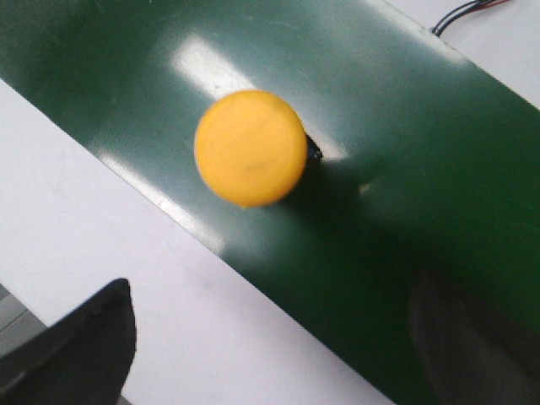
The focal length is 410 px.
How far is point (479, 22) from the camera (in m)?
0.254
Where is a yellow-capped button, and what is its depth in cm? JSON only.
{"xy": [250, 138], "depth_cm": 11.4}
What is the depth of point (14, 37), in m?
0.229
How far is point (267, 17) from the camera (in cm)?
20.6
